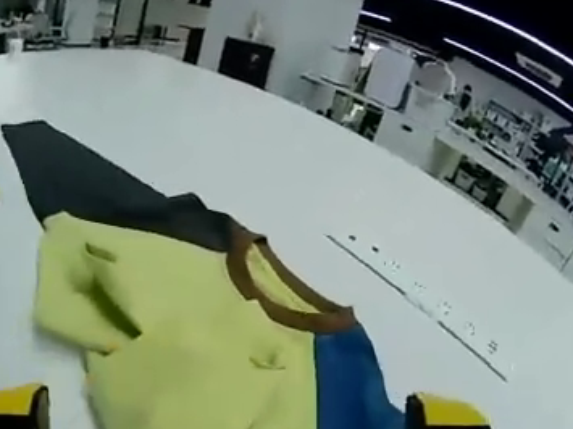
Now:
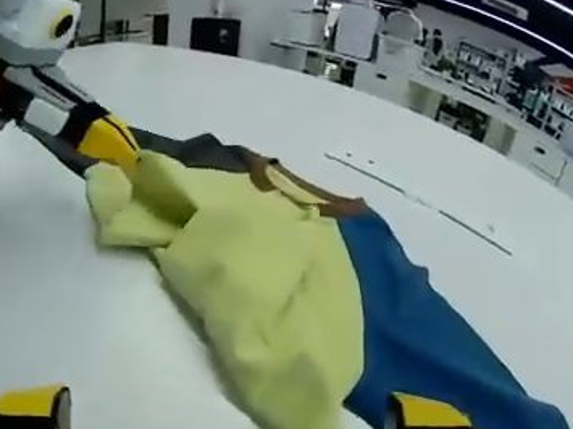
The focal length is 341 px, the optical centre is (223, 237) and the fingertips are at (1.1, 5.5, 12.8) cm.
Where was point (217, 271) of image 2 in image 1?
[142, 418]
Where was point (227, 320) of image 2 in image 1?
out of view
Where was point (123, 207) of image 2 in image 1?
[70, 289]
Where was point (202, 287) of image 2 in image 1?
out of view
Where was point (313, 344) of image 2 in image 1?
out of view
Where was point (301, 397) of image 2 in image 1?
out of view
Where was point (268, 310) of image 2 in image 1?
out of view
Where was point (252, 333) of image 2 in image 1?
out of view
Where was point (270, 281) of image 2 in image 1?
out of view
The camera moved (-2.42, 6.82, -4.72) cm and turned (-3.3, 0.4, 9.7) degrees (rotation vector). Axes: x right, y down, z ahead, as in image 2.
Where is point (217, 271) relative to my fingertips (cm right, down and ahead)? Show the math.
Match in image 1: (142, 418)
Lens distortion: too large to triangulate
Estimated depth ≈ 20.5 cm
Right of the camera = (x - centre x) * depth / focal length = (217 - 223) * 20.5 / 341 = -0.4 cm
Down from the camera = (y - centre y) * depth / focal length = (271 - 237) * 20.5 / 341 = 2.0 cm
Offset = (right, down, depth) - fingertips = (-0.4, 2.0, 20.5) - (1.1, 5.5, 12.8) = (-1.5, -3.5, 7.7) cm
Between the fingers? no
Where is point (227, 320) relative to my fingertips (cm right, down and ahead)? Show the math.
Match in image 1: out of view, so can't triangulate
Estimated depth ≈ 18.7 cm
Right of the camera = (x - centre x) * depth / focal length = (227 - 223) * 18.7 / 341 = 0.2 cm
Down from the camera = (y - centre y) * depth / focal length = (320 - 237) * 18.7 / 341 = 4.6 cm
Offset = (right, down, depth) - fingertips = (0.2, 4.6, 18.7) - (1.1, 5.5, 12.8) = (-0.9, -0.9, 5.9) cm
Between the fingers? no
